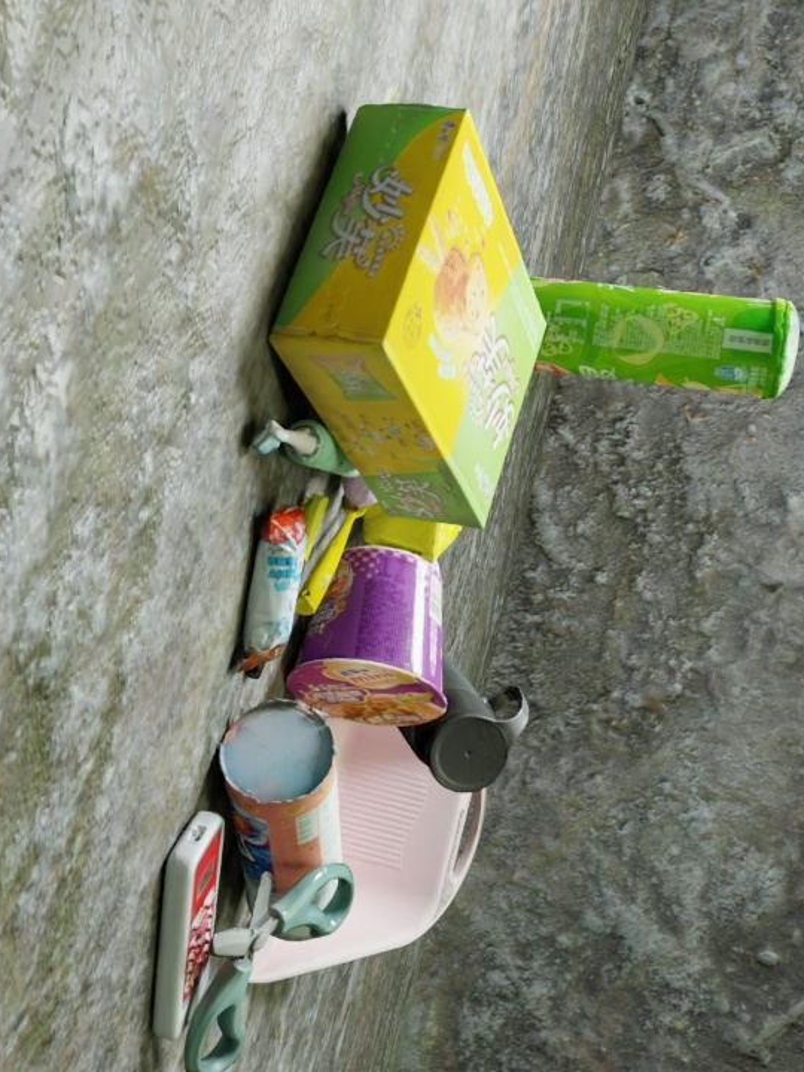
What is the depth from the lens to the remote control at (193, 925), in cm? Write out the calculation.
Opposite edges: (201, 811), (175, 1040)
Actual span across the line of sight ≈ 13.2 cm
Span in the image = sqrt((201 - 175)^2 + (1040 - 811)^2) = 230 px
Focal length ≈ 1370 px
Depth = focal length * actual span / span in the image = 1370 * 13.2 / 230 = 78.6 cm
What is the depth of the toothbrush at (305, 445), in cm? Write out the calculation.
Opposite edges: (250, 443), (359, 474)
Actual span across the line of sight ≈ 6.6 cm
Span in the image = sqrt((359 - 250)^2 + (474 - 443)^2) = 113 px
Depth = focal length * actual span / span in the image = 1370 * 6.6 / 113 = 80.0 cm
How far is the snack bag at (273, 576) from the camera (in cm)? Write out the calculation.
Opposite edges: (304, 500), (257, 677)
Actual span across the line of sight ≈ 10.5 cm
Span in the image = sqrt((304 - 257)^2 + (677 - 500)^2) = 183 px
Depth = focal length * actual span / span in the image = 1370 * 10.5 / 183 = 78.6 cm
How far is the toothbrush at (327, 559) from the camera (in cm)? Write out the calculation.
Opposite edges: (354, 507), (300, 616)
Actual span across the line of sight ≈ 8.1 cm
Span in the image = sqrt((354 - 300)^2 + (616 - 507)^2) = 122 px
Depth = focal length * actual span / span in the image = 1370 * 8.1 / 122 = 91.0 cm
